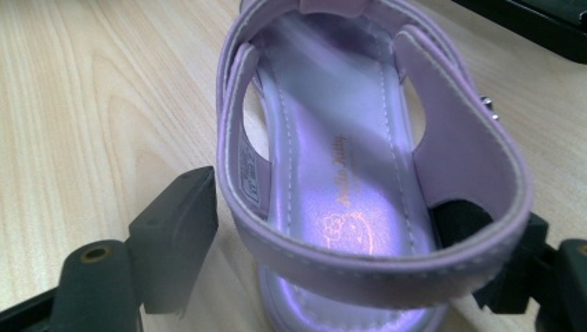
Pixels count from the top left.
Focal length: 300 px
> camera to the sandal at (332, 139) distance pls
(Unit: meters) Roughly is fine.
Somewhere near 0.10 m.
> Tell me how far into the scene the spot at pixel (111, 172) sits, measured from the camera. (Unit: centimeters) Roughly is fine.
Estimated at 13 cm.
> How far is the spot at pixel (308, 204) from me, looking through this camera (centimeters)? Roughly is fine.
9 cm.
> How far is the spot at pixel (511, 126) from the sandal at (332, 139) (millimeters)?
Roughly 80 mm.
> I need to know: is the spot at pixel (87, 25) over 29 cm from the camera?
no
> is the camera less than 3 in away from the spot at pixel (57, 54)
no
